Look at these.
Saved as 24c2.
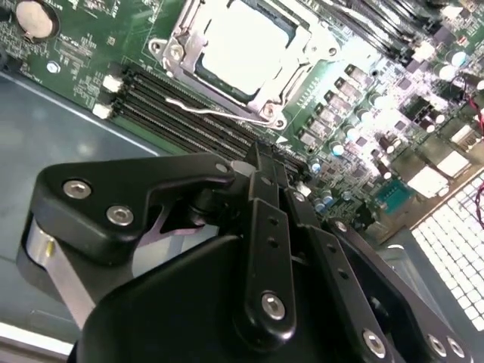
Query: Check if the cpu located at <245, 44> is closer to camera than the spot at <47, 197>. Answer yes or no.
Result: no
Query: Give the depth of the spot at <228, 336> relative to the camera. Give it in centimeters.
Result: 6 cm
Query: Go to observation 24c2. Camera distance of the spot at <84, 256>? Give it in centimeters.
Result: 7 cm
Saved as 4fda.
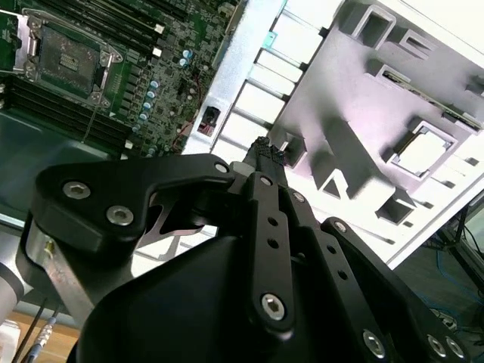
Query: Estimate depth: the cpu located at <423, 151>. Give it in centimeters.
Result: 36 cm
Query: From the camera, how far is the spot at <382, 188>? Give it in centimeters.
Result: 24 cm
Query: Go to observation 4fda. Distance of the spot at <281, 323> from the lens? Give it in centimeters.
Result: 6 cm
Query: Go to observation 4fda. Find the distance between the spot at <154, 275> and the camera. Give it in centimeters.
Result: 7 cm
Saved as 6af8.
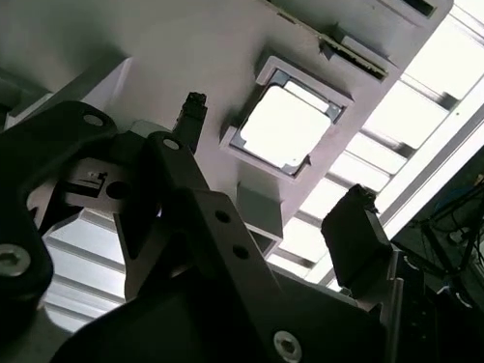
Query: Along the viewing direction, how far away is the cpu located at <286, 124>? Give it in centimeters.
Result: 22 cm
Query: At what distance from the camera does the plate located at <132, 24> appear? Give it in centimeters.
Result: 21 cm
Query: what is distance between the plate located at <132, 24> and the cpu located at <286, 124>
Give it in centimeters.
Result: 10 cm
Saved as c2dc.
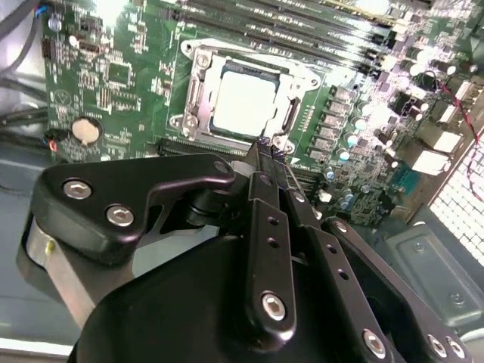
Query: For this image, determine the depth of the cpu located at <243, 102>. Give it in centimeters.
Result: 22 cm
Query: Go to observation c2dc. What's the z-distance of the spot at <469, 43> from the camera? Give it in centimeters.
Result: 21 cm
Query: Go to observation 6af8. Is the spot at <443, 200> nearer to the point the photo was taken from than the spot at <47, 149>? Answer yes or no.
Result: no
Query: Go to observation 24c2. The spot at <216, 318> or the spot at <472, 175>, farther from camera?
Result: the spot at <472, 175>
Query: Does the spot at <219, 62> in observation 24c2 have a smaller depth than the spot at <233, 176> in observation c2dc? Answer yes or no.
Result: no
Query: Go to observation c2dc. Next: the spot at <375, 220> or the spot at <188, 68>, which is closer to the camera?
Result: the spot at <188, 68>
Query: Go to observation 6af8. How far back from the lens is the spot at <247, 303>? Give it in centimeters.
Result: 7 cm
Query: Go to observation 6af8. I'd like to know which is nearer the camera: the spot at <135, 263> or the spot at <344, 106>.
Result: the spot at <135, 263>
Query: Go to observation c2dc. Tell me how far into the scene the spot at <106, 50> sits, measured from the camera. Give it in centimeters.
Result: 21 cm
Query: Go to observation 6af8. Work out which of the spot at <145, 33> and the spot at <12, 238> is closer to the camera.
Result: the spot at <12, 238>
